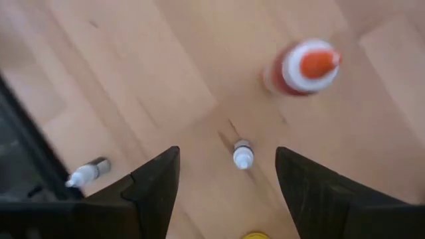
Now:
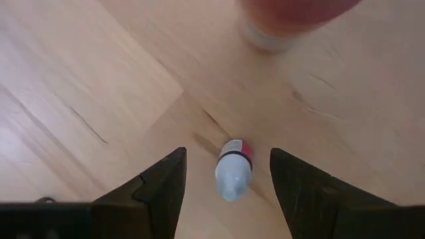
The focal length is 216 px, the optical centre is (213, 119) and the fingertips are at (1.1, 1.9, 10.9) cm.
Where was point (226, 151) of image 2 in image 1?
[240, 145]
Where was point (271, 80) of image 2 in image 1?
[271, 110]
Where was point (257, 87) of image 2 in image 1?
[262, 112]
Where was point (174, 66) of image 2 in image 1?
[215, 88]
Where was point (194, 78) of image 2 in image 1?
[225, 98]
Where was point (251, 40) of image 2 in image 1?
[265, 83]
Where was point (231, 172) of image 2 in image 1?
[243, 158]
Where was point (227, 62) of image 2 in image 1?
[247, 93]
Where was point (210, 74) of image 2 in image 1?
[236, 98]
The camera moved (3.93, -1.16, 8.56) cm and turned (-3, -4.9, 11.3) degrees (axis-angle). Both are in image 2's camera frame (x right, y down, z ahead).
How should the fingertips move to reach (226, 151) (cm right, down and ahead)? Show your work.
Match in image 1: (240, 145)
Lens distortion: small
Corrected for the turn = (240, 145) rotated by (3, 4.9, -11.3) degrees = (262, 126)
Shift in x = 262 - 226 = 36 px
Pixels from centre = 262 - 213 = 49 px
Depth = (focal length * move right - pixels from centre * move ahead) / shift = (216 * 3.93 - 49 * 8.56) / 36 = (848.88 - 419.44) / 36 = 429.44 / 36 = 11.9 cm
Right of the camera = (x - centre x) * depth / focal length = (226 - 213) * 11.9 / 216 = 0.7 cm
Down from the camera = (y - centre y) * depth / focal length = (151 - 119) * 11.9 / 216 = 1.8 cm
Offset = (right, down, depth) - fingertips = (0.7, 1.8, 11.9) - (1.1, 1.9, 10.9) = (-0.4, -0.1, 1.0) cm
Would closing now pinch that exact spot? maybe
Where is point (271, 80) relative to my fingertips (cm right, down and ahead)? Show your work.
Match in image 1: (271, 110)
Lens distortion: small
Corrected for the turn = (271, 110) rotated by (3, 4.9, -11.3) degrees = (287, 85)
Shift in x = 287 - 271 = 16 px
Pixels from centre = 287 - 213 = 74 px
Depth = (focal length * move right - pixels from centre * move ahead) / shift = (216 * 3.93 - 74 * 8.56) / 16 = (848.88 - 633.44) / 16 = 215.44 / 16 = 13.5 cm
Right of the camera = (x - centre x) * depth / focal length = (271 - 213) * 13.5 / 216 = 3.6 cm
Down from the camera = (y - centre y) * depth / focal length = (80 - 119) * 13.5 / 216 = -2.4 cm
Offset = (right, down, depth) - fingertips = (3.6, -2.4, 13.5) - (1.1, 1.9, 10.9) = (2.5, -4.3, 2.6) cm
Would closing now pinch that exact spot? no
